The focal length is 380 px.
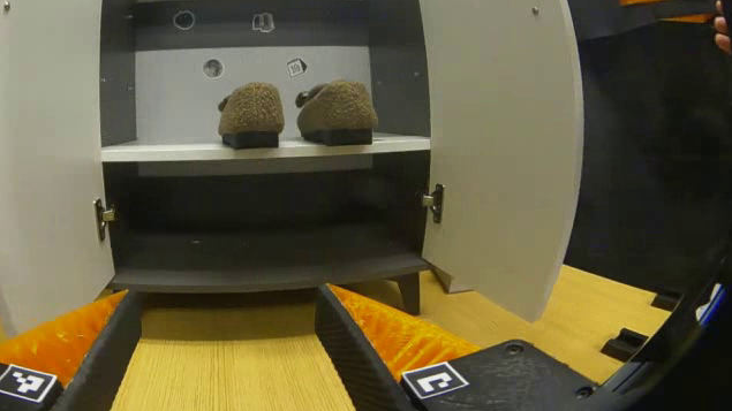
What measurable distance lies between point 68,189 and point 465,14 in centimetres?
50.0

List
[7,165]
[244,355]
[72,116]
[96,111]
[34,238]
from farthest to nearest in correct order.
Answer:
[244,355] > [96,111] > [72,116] > [34,238] > [7,165]

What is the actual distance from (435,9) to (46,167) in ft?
1.672

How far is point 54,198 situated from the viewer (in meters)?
0.254

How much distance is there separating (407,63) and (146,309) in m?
0.613

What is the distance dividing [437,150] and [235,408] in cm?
42.4

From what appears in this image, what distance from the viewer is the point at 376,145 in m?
0.447

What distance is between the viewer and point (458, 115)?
0.436 m

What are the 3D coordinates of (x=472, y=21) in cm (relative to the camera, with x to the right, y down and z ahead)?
(14.1, -22.5, 37.0)

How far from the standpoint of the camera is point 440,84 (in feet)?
1.505

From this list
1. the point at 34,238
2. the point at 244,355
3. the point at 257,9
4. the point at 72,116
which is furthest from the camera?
the point at 257,9

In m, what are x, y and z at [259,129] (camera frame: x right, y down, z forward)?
(-0.118, -0.097, 0.394)

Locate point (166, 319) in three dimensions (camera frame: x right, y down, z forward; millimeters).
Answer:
(-270, 206, 464)

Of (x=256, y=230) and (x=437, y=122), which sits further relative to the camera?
(x=256, y=230)

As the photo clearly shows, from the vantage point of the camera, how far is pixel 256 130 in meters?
0.393

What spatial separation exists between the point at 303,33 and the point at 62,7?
0.534 metres

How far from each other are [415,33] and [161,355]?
636 millimetres

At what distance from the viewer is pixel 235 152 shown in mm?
401

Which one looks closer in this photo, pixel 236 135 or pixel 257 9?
pixel 236 135

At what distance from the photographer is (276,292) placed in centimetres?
59.8

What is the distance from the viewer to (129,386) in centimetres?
31.1

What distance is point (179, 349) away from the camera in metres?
0.406
